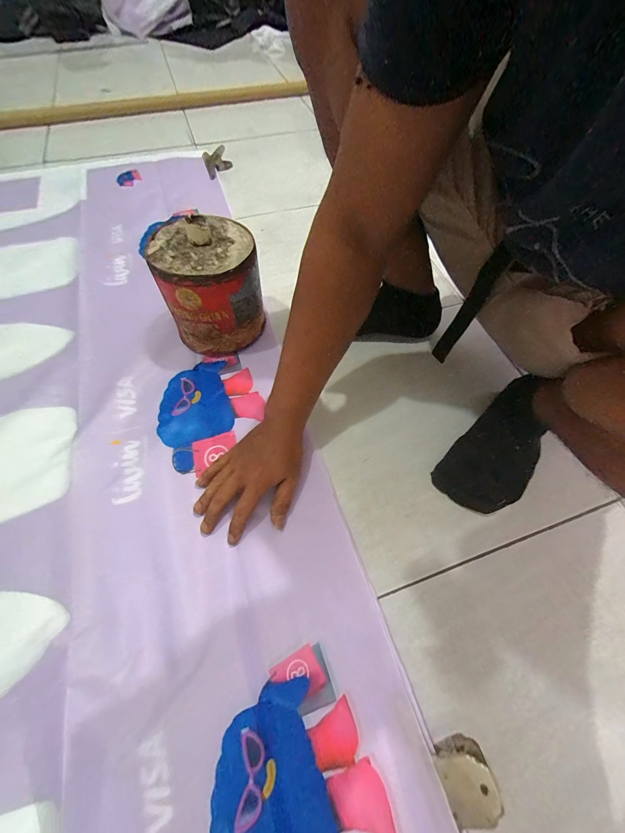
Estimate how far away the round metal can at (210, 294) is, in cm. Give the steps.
Edges: (202, 214), (202, 355)
Physical size: about 21.9 cm
Size in the image = 355 - 214 = 141 px
Focal length: about 310 px
Depth = focal length * physical size / size in the image = 310 * 21.9 / 141 = 48.1 cm
